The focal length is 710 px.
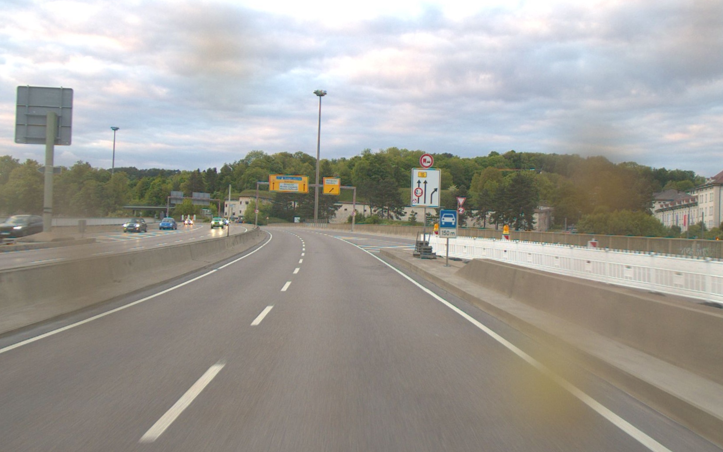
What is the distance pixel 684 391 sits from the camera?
590cm

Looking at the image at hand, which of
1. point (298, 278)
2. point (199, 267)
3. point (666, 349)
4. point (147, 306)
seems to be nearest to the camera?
point (666, 349)

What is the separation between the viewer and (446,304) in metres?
14.5

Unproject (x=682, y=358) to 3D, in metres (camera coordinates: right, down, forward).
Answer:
(3.29, 1.30, 7.25)

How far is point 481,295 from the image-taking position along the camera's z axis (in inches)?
569

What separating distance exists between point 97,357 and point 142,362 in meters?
0.72

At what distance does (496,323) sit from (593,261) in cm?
1143

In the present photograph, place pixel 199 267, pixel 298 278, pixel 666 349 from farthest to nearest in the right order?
pixel 199 267 → pixel 298 278 → pixel 666 349

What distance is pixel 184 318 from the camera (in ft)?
40.1

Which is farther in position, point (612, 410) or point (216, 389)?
point (216, 389)

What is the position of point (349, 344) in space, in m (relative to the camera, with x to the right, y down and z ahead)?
(-0.16, 1.51, 9.42)

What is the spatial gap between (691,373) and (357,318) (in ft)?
20.9

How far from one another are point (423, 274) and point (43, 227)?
24.6m

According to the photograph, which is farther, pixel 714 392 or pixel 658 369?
pixel 658 369

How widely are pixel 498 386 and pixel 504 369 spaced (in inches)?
33.0

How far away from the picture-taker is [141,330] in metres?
10.7

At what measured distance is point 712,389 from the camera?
235 inches

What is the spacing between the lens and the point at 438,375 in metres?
7.57

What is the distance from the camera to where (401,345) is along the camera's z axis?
9.43m

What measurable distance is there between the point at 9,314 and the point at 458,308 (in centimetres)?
794

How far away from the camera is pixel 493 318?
1226 centimetres

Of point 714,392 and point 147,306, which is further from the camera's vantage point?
point 147,306

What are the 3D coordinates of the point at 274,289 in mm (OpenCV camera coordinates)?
(-2241, 1543, 18277)
